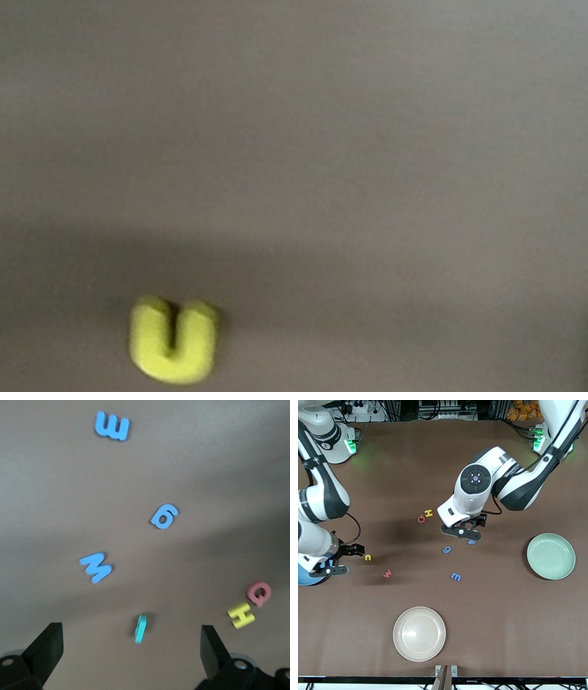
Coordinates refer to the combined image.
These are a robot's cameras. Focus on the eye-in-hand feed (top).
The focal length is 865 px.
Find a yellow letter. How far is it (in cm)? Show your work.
Position in the image: (174, 339)
Edges: (132, 338), (214, 345)
Span in the image = sqrt((214 - 132)**2 + (345 - 338)**2) = 82 px
Actual span ~ 2.6 cm
Distance from the camera = focal length * actual span / span in the image = 865 * 2.6 / 82 = 27.4 cm
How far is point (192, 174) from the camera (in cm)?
25.7
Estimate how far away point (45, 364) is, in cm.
27.5
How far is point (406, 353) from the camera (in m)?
0.265
